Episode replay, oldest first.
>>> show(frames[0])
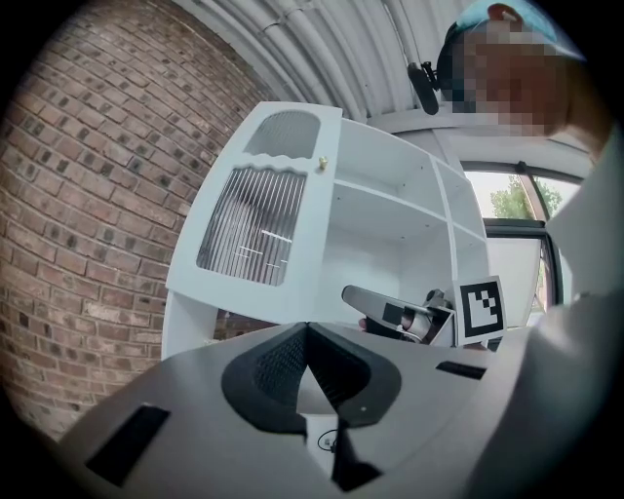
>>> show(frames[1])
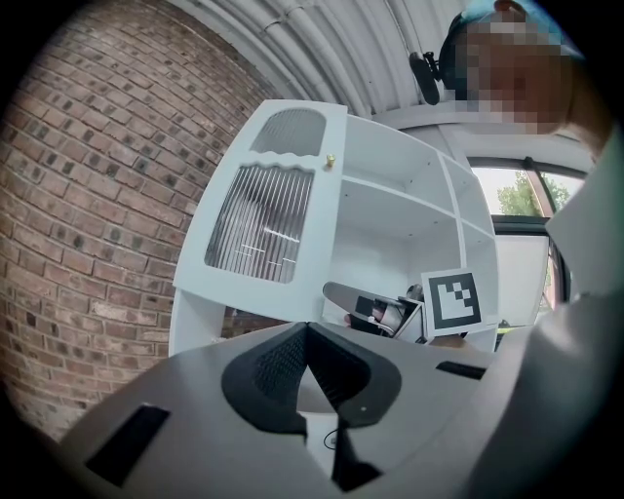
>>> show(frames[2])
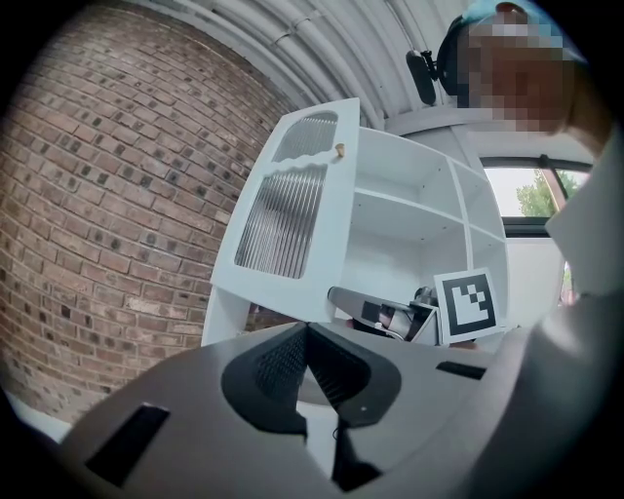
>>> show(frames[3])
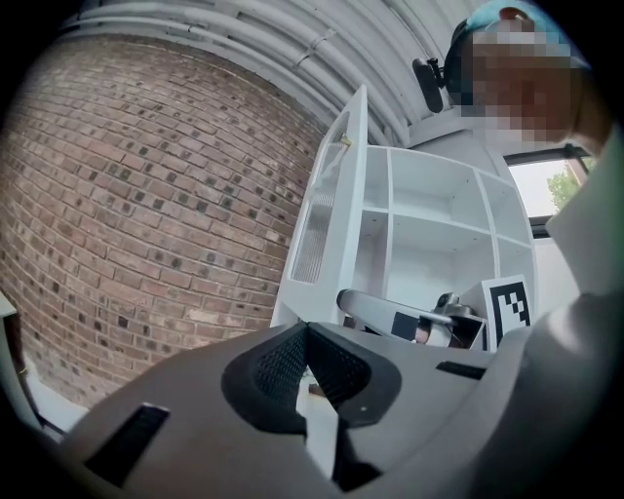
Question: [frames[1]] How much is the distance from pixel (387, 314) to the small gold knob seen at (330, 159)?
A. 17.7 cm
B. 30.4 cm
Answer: B.

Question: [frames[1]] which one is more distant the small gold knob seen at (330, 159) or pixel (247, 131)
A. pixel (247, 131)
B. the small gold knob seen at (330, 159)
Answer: A.

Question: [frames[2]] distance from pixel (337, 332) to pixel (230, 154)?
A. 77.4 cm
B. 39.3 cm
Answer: A.

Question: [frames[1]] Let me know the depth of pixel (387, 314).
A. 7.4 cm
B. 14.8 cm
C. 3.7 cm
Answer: B.

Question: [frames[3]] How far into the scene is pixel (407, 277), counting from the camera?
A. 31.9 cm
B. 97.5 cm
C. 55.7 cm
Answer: C.

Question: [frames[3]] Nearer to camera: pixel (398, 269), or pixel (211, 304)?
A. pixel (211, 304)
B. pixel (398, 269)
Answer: A.

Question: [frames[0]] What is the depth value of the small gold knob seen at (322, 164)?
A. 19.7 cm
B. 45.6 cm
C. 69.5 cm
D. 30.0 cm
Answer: D.

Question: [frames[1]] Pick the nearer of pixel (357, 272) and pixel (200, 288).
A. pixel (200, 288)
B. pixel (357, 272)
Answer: A.

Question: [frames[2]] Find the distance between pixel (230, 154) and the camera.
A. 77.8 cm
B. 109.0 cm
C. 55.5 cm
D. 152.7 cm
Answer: C.

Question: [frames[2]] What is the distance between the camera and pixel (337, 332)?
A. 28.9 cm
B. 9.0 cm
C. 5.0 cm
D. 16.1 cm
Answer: B.

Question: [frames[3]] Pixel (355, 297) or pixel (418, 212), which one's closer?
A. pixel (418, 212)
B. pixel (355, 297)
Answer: B.

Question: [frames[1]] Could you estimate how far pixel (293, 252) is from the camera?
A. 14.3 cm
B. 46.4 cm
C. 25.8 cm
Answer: C.

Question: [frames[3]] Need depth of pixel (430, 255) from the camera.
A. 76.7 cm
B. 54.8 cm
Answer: B.

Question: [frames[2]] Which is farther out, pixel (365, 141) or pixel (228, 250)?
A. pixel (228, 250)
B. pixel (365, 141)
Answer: B.

